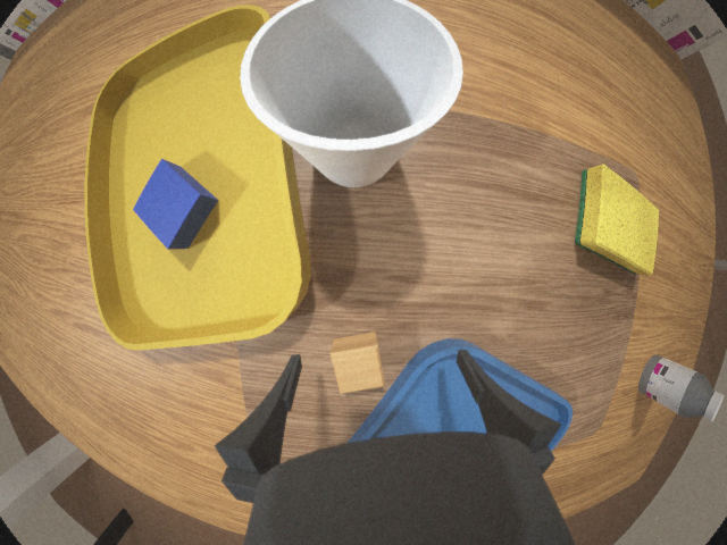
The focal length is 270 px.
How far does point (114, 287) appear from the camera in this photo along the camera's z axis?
0.511ft

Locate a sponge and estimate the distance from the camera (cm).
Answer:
(617, 221), 14.0 cm

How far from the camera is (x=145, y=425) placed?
18.0cm

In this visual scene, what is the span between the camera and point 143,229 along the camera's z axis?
0.518 ft

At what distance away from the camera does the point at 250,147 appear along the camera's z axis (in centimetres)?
15.5

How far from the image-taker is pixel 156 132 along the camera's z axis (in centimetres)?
15.0

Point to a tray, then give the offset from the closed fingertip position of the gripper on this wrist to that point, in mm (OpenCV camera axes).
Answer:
[228, 160], offset (-98, -116, 30)

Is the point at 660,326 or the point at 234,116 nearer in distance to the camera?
the point at 234,116

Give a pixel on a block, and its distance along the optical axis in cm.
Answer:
(357, 362), 14.5 cm

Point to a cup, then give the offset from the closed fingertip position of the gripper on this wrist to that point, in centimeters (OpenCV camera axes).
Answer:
(351,82), offset (-1.4, -14.1, -0.7)

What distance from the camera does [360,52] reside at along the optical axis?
9.5 centimetres

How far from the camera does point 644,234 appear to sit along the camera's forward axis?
0.464ft

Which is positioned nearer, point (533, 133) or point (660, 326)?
point (533, 133)

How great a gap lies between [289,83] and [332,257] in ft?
0.335

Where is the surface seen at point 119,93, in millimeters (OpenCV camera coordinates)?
(-225, -166, 139)

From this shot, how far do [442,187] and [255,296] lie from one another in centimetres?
13.8

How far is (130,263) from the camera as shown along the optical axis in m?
0.160

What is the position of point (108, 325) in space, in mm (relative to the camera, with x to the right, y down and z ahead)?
(-193, 40, 139)

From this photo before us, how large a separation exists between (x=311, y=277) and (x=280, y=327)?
4.0 cm

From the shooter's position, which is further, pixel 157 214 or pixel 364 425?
pixel 364 425

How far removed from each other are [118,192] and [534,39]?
39.6 cm
